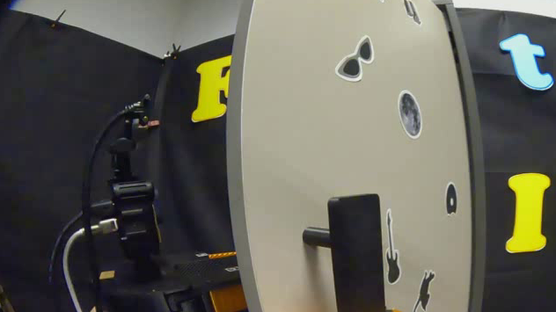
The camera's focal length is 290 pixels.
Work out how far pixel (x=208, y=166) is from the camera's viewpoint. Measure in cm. 84.8 cm
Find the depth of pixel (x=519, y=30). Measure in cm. 16.8 cm
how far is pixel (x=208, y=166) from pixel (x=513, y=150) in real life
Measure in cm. 79.2 cm
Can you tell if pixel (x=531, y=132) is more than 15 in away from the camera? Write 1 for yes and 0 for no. 0
